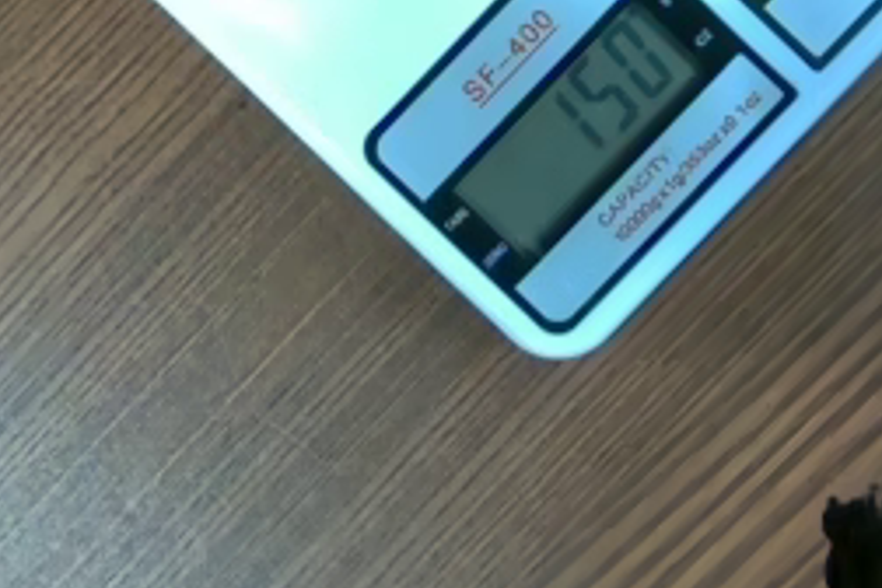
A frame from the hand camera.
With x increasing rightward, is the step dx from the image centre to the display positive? Yes
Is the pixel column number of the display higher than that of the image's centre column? Yes
